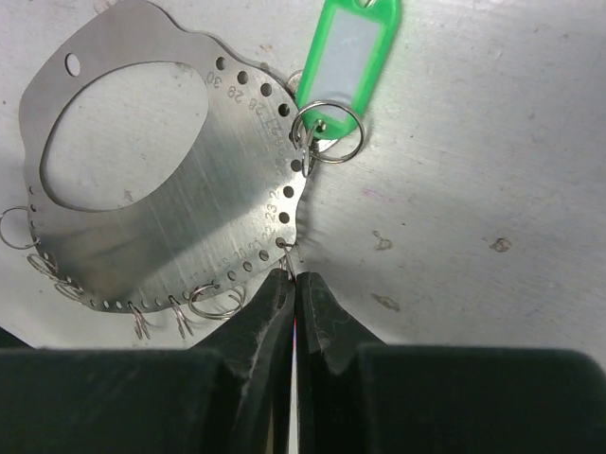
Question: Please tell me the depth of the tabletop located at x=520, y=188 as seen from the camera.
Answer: 4.7 in

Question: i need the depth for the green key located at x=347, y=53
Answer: 4.8 in

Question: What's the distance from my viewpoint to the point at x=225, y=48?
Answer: 5.5 in

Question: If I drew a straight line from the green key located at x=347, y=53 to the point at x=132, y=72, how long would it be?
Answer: 3.5 in

